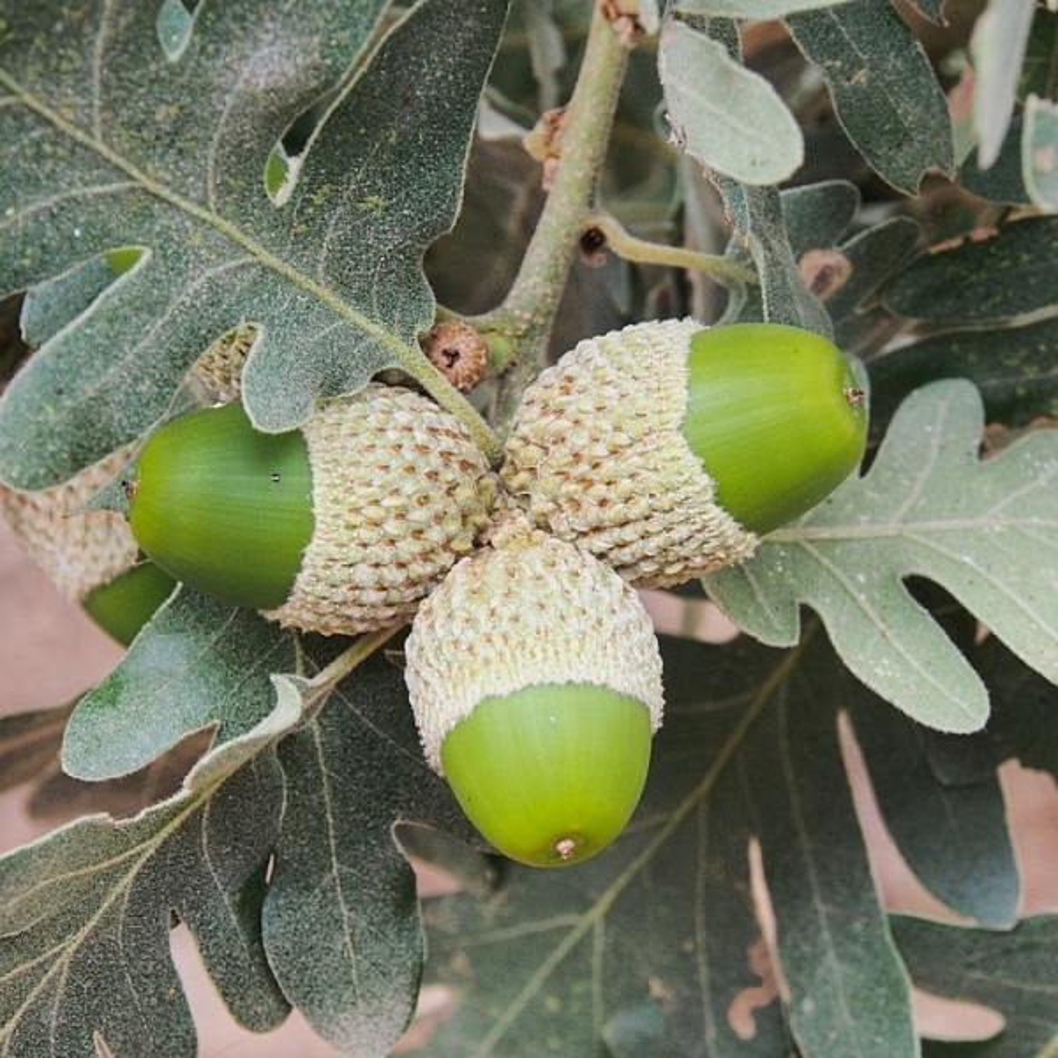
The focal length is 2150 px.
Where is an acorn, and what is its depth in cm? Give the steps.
Location: (314, 506)
Edge pixels: (131, 514), (491, 503)
Size in pixels = sqrt((491 - 131)^2 + (514 - 503)^2) = 360 px
Real size: about 2.9 cm
Depth = focal length * real size / size in pixels = 2150 * 2.9 / 360 = 17.3 cm
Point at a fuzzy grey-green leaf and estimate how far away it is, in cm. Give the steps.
Location: (725, 110)
Edge pixels: (662, 29), (785, 177)
Size in pixels = sqrt((785 - 662)^2 + (177 - 29)^2) = 192 px
Real size: about 1.4 cm
Depth = focal length * real size / size in pixels = 2150 * 1.4 / 192 = 15.7 cm
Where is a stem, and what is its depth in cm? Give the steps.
Location: (670, 254)
Edge pixels: (595, 224), (759, 283)
Size in pixels = sqrt((759 - 595)^2 + (283 - 224)^2) = 174 px
Real size: about 1.6 cm
Depth = focal length * real size / size in pixels = 2150 * 1.6 / 174 = 19.8 cm
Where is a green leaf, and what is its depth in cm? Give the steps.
Location: (695, 894)
Edge pixels: (431, 1057), (843, 778)
Size in pixels = sqrt((843 - 431)^2 + (1057 - 778)^2) = 498 px
Real size: about 5.4 cm
Depth = focal length * real size / size in pixels = 2150 * 5.4 / 498 = 23.3 cm
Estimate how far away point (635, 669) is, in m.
0.17
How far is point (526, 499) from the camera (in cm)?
18.1
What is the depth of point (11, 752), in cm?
21.5
